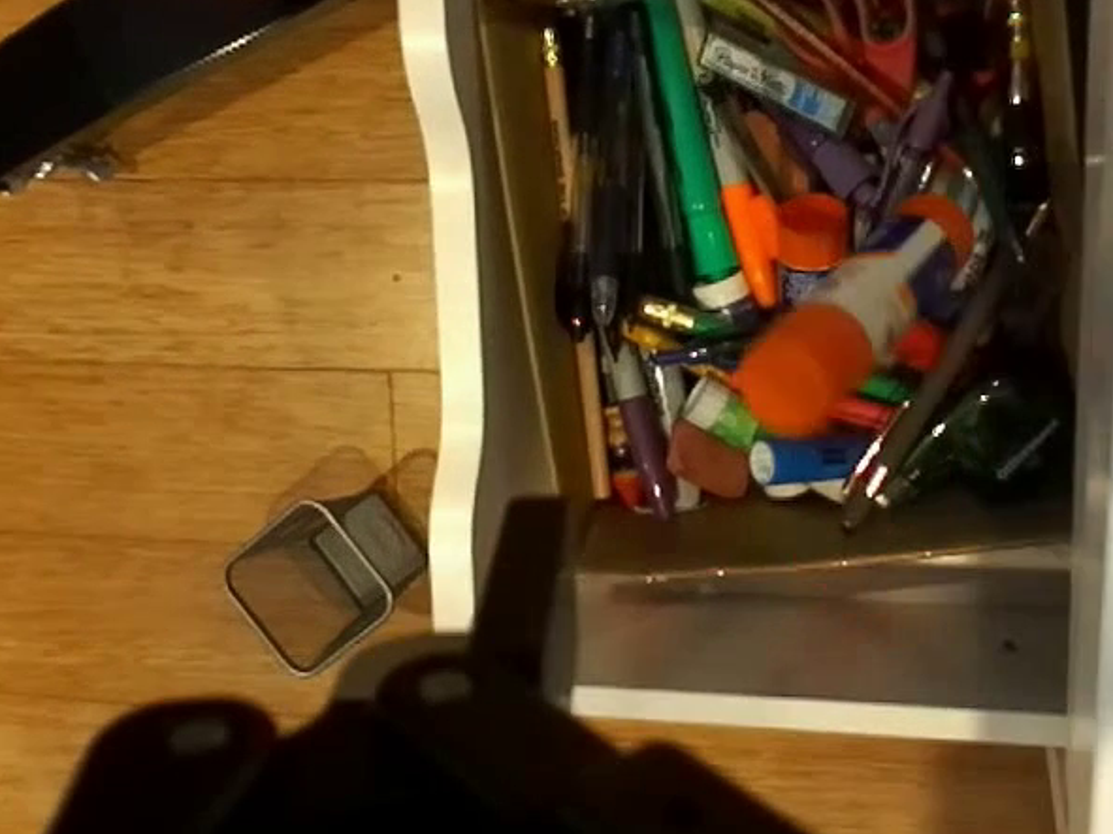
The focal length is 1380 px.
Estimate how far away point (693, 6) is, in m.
0.545
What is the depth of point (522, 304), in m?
0.523
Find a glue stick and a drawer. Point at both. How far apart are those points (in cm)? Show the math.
Glue stick: pixel (805, 366), depth ≈ 54.4 cm
Drawer: pixel (763, 625), depth ≈ 58.3 cm
Offset in the image plane ≈ 11.0 cm
Depth offset = 58.3 - 54.4 = 3.9 cm
Distance = sqrt(offset in the image plane^2 + depth offset^2) = sqrt(11.0^2 + 3.9^2) = 11.7 cm
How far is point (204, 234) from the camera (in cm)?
101.7
